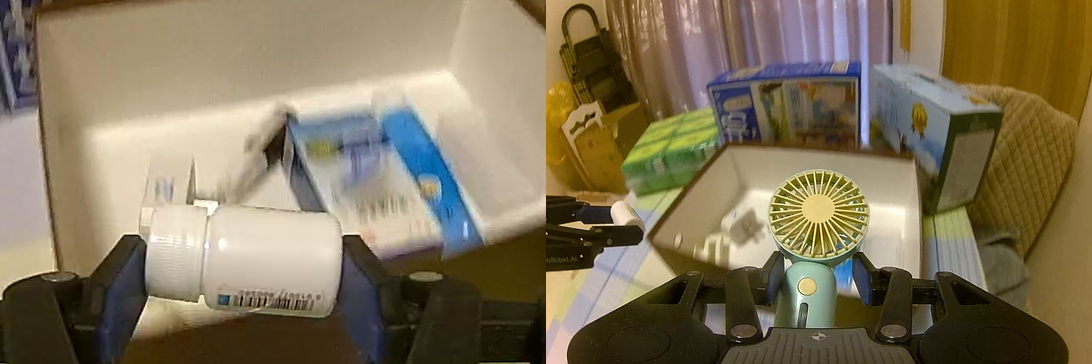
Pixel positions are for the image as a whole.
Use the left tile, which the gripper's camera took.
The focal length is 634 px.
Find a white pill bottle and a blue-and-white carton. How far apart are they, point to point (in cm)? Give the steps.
White pill bottle: at (249, 258), depth ≈ 14.0 cm
Blue-and-white carton: at (387, 177), depth ≈ 39.2 cm
Difference in the image plane ≈ 9.1 cm
Depth difference = 39.2 - 14.0 = 25.2 cm
Distance = √(difference in the image plane² + depth difference²) = √(9.1² + 25.2²) = 26.8 cm
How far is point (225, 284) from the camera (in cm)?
14.0
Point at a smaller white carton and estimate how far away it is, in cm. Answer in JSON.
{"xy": [169, 186], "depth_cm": 36.7}
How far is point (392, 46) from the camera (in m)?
0.505
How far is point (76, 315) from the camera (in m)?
0.101
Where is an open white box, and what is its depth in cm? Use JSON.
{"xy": [497, 57], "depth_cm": 47.4}
